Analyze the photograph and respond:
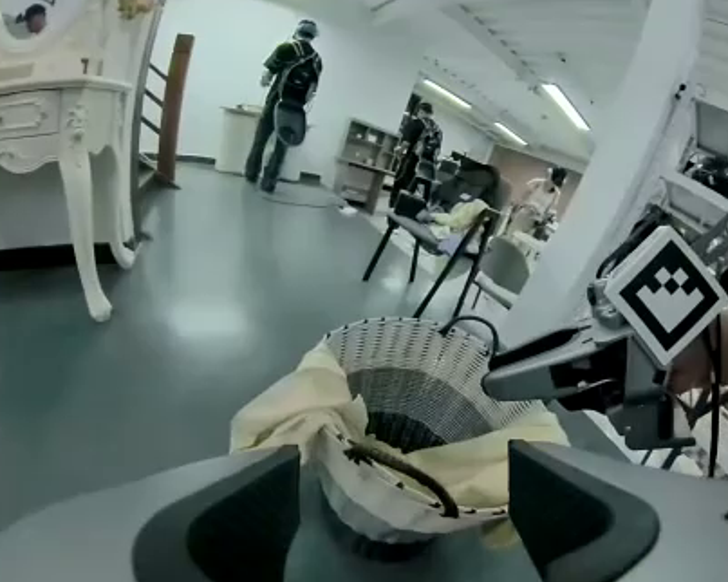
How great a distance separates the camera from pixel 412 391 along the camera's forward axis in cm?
62.1

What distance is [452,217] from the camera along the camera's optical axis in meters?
1.077

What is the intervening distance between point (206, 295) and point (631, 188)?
180.3cm

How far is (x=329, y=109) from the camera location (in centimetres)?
334.4

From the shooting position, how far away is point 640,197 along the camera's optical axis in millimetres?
798

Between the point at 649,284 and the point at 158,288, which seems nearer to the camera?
the point at 649,284

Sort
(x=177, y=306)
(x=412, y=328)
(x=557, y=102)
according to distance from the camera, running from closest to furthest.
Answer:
(x=412, y=328) < (x=177, y=306) < (x=557, y=102)

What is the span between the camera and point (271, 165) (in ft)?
8.299

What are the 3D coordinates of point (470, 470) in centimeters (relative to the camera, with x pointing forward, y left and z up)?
(43.2, -19.7, -34.6)

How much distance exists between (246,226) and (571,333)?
1889mm

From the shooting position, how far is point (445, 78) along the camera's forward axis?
13.368ft

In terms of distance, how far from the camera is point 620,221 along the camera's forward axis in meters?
0.864

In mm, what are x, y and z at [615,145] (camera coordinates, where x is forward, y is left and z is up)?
(805, -1039, 657)

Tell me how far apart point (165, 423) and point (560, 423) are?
137.5 cm

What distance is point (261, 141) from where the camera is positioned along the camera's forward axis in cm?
265.4

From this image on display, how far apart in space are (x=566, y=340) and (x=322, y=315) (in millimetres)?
1017

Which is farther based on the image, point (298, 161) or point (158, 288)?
point (298, 161)

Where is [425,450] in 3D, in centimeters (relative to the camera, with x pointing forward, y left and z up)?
(56.7, -13.7, -37.8)

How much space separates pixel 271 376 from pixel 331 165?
364.2cm

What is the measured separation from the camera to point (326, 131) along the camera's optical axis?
11.463 ft

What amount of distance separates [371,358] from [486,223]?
2.787ft

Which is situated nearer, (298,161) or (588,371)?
(588,371)

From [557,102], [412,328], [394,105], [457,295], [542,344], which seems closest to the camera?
[542,344]
